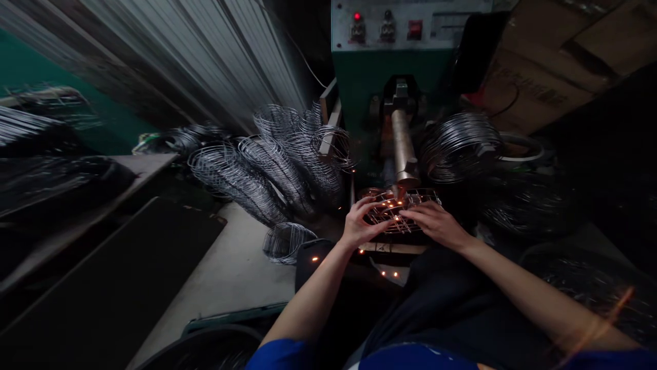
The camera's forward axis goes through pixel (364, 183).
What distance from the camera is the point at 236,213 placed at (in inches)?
45.81

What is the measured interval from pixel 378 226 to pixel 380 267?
0.65 metres

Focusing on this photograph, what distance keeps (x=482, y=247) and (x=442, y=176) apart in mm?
311

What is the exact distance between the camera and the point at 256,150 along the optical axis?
68.1cm

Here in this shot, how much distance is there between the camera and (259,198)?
742 millimetres

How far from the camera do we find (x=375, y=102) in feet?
1.46

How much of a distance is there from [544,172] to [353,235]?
1083mm

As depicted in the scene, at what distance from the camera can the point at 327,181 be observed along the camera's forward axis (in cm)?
74.1

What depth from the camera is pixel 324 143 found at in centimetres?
41.7

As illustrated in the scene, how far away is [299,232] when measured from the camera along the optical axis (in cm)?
67.6

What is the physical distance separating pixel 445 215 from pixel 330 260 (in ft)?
0.83

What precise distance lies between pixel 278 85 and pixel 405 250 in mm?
1472

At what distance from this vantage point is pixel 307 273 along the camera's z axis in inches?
14.35

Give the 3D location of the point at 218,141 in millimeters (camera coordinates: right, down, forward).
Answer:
(-1095, -422, 1204)

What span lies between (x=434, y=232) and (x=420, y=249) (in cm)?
56.8

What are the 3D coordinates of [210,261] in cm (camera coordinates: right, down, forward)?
(-94.4, 62.2, 98.4)

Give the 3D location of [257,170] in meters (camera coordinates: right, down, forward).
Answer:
(-0.449, -0.079, 0.675)

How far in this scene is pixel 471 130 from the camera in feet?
1.37
